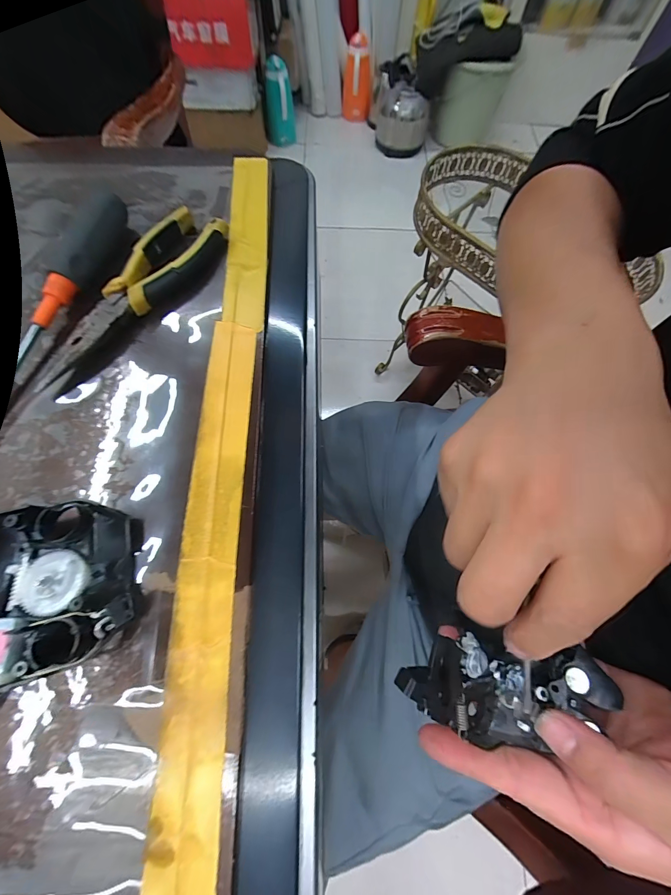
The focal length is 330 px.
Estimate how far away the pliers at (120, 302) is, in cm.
26.7
